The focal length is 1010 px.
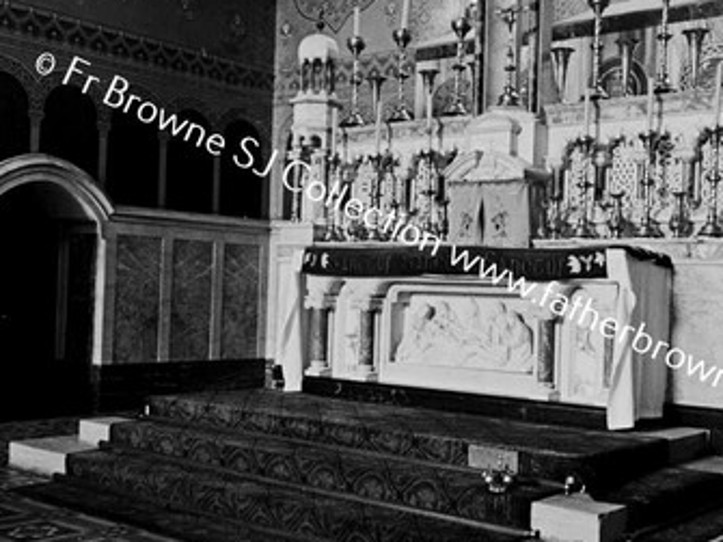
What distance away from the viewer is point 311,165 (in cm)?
914

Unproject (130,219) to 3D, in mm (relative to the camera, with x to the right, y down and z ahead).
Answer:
(-2533, -575, 11293)

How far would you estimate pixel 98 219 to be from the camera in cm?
1094

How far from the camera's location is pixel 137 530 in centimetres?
574

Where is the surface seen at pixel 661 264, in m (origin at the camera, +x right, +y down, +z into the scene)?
(2.03, -0.04, 6.70)

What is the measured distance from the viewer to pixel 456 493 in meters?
5.36

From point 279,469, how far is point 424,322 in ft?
6.66

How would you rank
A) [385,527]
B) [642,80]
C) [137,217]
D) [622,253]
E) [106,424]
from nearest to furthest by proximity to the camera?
[385,527]
[622,253]
[106,424]
[642,80]
[137,217]

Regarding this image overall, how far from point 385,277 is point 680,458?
8.49 ft

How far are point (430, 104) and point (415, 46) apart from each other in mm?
2811

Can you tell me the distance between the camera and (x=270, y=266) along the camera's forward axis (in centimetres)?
1270

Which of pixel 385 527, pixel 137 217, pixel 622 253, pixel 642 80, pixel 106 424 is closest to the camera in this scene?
pixel 385 527

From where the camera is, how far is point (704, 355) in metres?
6.69

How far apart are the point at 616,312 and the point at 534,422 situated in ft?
3.23

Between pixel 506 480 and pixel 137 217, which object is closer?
pixel 506 480

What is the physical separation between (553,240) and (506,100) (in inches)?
48.5

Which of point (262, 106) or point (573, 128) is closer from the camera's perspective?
point (573, 128)

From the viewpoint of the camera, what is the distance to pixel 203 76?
12.2 meters

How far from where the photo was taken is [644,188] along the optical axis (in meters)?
7.24

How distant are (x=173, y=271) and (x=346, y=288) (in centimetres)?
403

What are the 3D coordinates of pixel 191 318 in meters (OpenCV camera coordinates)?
(-1.97, 0.55, 11.92)

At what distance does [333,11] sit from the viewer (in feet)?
40.4

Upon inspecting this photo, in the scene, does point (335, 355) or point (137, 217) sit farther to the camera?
point (137, 217)
